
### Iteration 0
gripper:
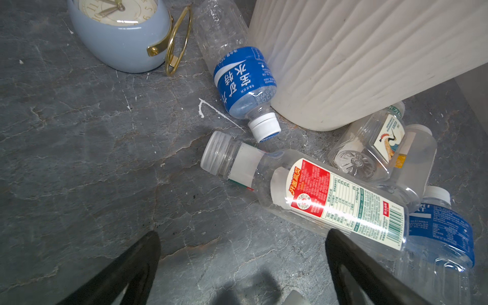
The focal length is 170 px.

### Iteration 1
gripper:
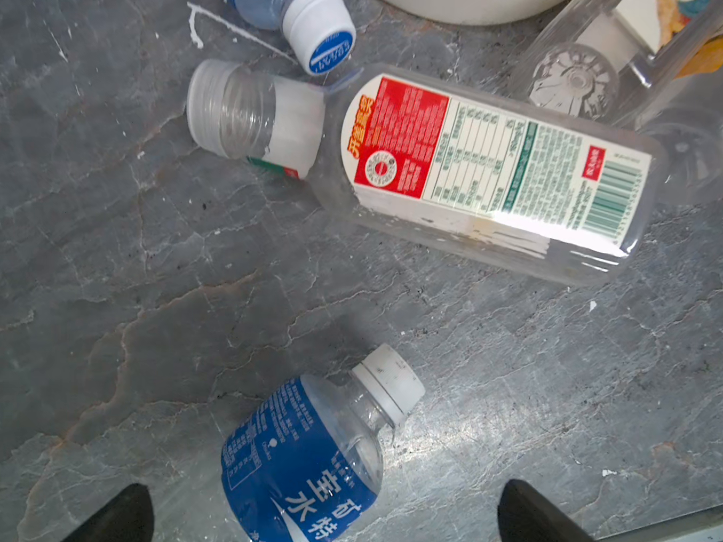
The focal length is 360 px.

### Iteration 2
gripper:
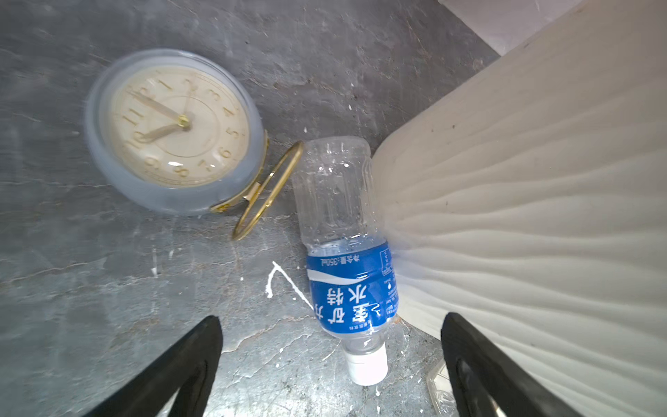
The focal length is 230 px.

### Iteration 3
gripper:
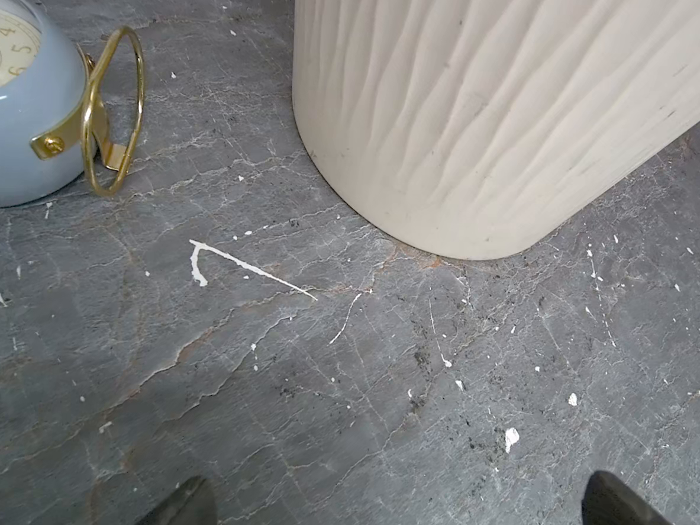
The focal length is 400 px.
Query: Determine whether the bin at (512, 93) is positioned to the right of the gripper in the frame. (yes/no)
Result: yes
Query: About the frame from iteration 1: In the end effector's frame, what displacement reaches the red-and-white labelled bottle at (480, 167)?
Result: right by 2.5 inches; up by 2.7 inches; forward by 3.5 inches
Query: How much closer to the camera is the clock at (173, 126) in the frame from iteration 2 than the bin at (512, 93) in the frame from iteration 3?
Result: 0.8 inches
